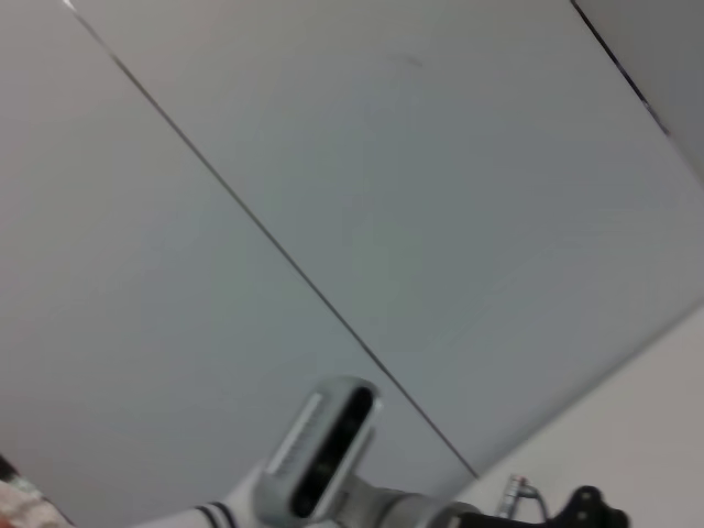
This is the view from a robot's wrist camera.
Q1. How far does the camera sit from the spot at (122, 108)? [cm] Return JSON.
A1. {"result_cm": 66.5}

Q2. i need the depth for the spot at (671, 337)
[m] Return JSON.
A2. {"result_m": 0.723}

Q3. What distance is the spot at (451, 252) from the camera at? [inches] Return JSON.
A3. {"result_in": 28.6}

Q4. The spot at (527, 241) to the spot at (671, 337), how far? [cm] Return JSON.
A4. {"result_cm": 18.3}

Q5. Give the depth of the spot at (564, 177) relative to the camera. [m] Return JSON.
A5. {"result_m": 0.727}

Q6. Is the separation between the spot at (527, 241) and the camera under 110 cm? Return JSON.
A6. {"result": true}

